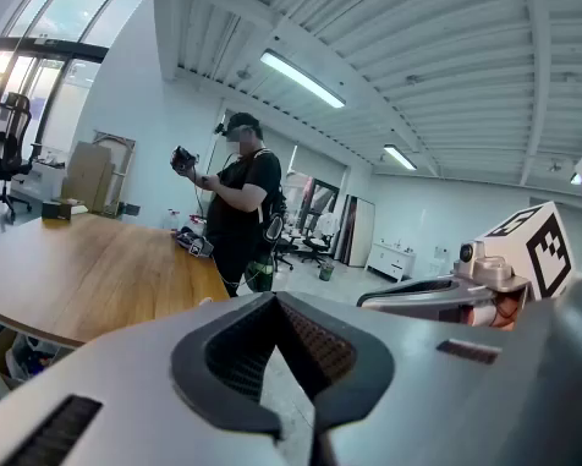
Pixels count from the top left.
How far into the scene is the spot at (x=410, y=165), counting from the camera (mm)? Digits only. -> 3510
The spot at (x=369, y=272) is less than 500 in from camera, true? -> yes
